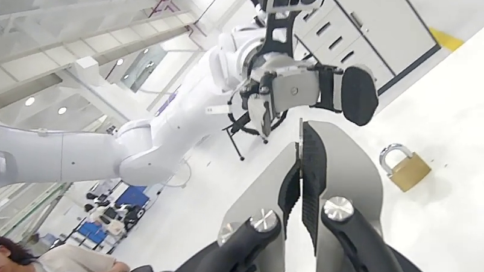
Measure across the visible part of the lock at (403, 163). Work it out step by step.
Physical size ≈ 4.5 cm
Edges: (389, 178), (415, 152)
Size in pixels = √((415 − 389)² + (178 − 152)²) = 37 px
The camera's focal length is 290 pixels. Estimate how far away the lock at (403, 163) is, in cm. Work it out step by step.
Distance from the camera = focal length × physical size ÷ size in pixels = 290 × 4.5 ÷ 37 = 35.3 cm
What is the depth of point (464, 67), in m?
0.44
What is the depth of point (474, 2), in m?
2.13
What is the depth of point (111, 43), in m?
5.07
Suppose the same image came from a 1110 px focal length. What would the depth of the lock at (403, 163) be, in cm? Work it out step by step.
Distance from the camera = focal length × physical size ÷ size in pixels = 1110 × 4.5 ÷ 37 = 135.0 cm
